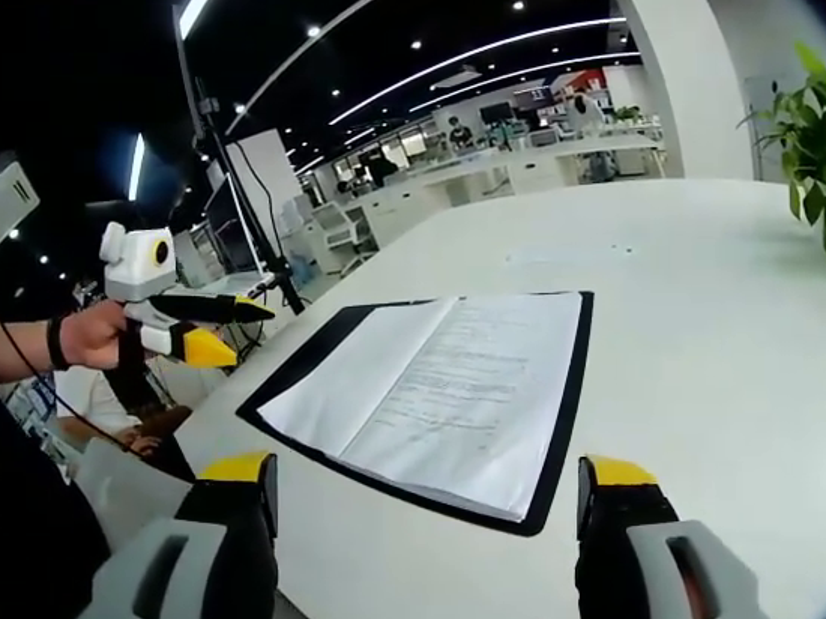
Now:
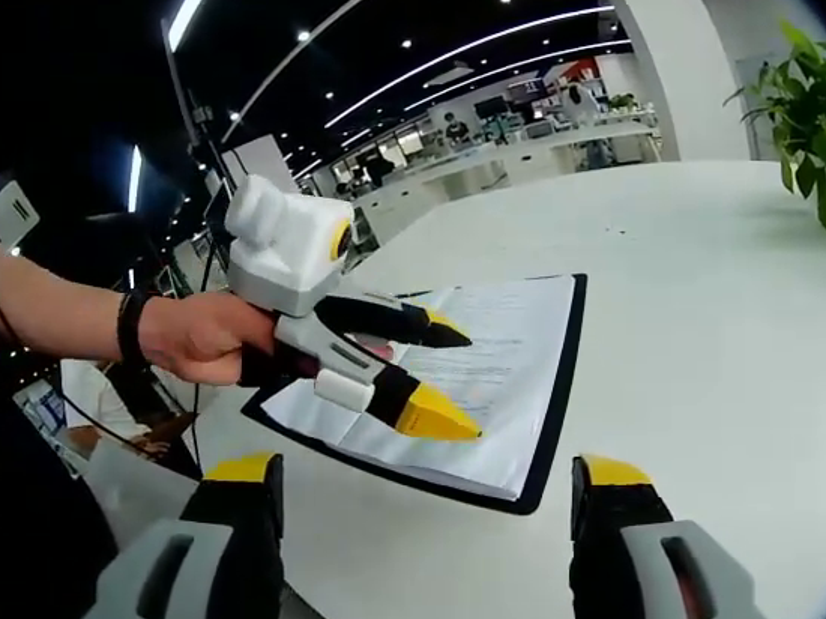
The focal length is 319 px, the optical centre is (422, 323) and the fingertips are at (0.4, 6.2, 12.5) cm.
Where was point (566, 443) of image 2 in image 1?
[571, 466]
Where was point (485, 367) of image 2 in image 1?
[490, 384]
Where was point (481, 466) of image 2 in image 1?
[486, 487]
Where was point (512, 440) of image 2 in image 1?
[518, 463]
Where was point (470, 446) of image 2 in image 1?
[475, 467]
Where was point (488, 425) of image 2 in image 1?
[494, 446]
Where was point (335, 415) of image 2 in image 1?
[335, 426]
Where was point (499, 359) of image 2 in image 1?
[504, 377]
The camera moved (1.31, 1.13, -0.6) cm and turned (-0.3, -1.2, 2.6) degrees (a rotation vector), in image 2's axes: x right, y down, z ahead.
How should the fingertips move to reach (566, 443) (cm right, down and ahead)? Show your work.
Same point in image 1: (571, 466)
Lens distortion: too large to triangulate
Depth by eye ≈ 20.9 cm
Right of the camera ≈ 10.8 cm
Down from the camera ≈ 9.0 cm
From the fingertips = (right, down, depth) - fingertips = (10.8, 9.0, 20.9) - (0.4, 6.2, 12.5) = (10.4, 2.8, 8.4) cm
Between the fingers? no
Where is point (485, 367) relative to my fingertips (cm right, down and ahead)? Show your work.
Same point in image 1: (490, 384)
Lens distortion: small
Corrected for the turn = (490, 384) rotated by (0.3, 1.2, -2.6) degrees = (500, 379)
Parallax in x = 500 - 485 = 15 px
Pixels from centre = 500 - 422 = 78 px
Depth = (focal length * move right - pixels from centre * move ahead) / parallax = (319 * 1.31 - 78 * (-0.6)) / 15 = (417.89 - (-46.8)) / 15 = 464.69 / 15 = 31.0 cm
Right of the camera ≈ 6.3 cm
Down from the camera ≈ 4.3 cm
From the fingertips = (right, down, depth) - fingertips = (6.3, 4.3, 31.0) - (0.4, 6.2, 12.5) = (5.9, -1.9, 18.5) cm
Between the fingers? no
